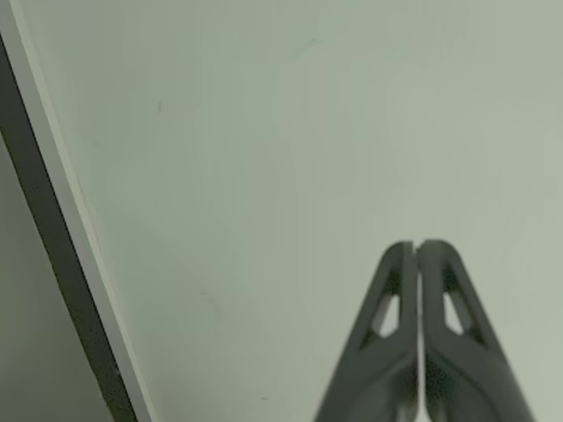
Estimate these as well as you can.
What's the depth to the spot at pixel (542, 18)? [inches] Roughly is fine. 22 in.
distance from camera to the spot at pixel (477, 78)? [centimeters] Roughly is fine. 59 cm.
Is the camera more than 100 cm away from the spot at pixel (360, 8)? No.
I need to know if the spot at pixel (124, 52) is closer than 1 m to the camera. Yes.
